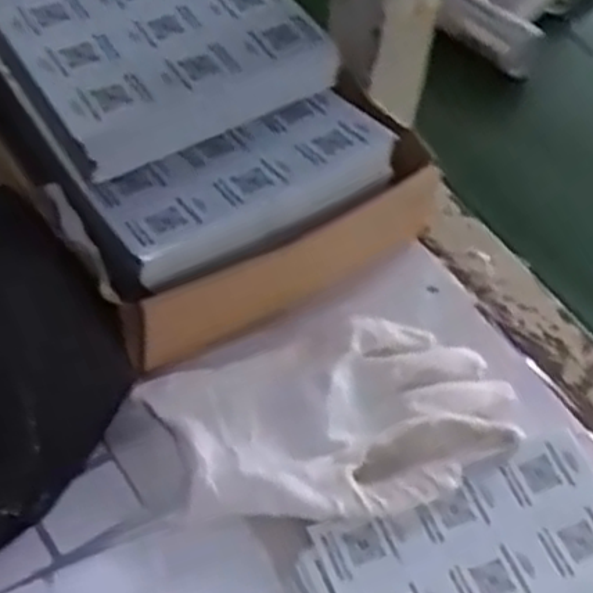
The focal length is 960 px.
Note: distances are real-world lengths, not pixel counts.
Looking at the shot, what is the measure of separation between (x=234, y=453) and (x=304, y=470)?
0.112 feet

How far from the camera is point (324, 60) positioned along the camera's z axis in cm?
45.5

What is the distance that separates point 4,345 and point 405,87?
0.258 m

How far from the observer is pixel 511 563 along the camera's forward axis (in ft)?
1.339

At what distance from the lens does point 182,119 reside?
1.427 feet

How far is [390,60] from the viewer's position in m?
0.500

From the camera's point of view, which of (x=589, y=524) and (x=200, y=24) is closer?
(x=589, y=524)

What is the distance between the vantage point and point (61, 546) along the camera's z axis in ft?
1.359

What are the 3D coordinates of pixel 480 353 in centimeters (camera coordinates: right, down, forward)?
(9.3, 2.9, 48.4)

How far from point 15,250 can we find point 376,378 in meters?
0.176

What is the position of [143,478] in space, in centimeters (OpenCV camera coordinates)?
(-6.9, 8.3, 43.7)

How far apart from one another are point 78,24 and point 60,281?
0.130 metres

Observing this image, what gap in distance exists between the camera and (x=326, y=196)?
1.461ft

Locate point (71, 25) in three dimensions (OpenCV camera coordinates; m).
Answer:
(-0.107, -0.129, 0.456)

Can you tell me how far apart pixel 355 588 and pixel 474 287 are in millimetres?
184

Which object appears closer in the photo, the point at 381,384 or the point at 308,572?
the point at 308,572

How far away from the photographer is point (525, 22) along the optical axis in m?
0.617

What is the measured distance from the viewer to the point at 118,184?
0.437 m

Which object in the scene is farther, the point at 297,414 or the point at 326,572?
the point at 297,414

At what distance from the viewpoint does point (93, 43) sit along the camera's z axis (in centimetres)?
45.0

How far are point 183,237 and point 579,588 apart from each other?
223mm
